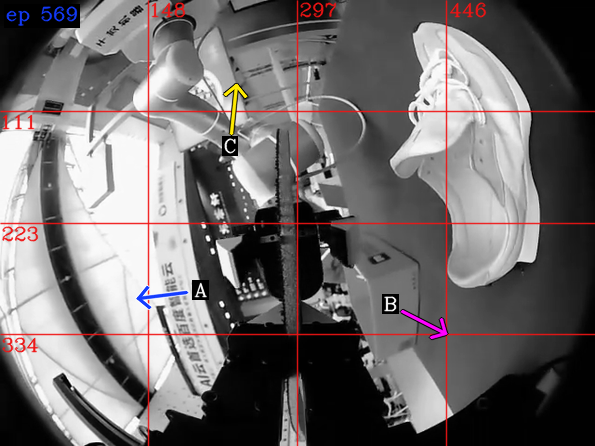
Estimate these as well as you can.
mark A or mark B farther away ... Mark A
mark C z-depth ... 1.2 m
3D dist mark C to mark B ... 1.8 m
